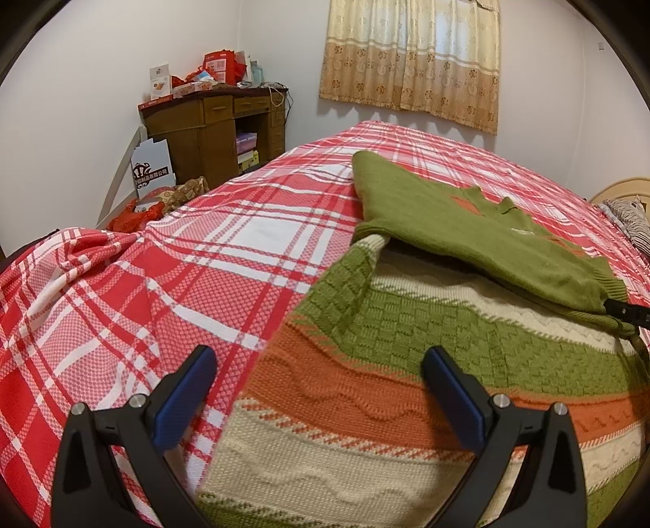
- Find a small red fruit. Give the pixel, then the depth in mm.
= No small red fruit in view
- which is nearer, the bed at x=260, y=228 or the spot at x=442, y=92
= bed at x=260, y=228
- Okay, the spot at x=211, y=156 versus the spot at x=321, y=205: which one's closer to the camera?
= spot at x=321, y=205
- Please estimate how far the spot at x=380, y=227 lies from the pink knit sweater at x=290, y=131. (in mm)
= Not in frame
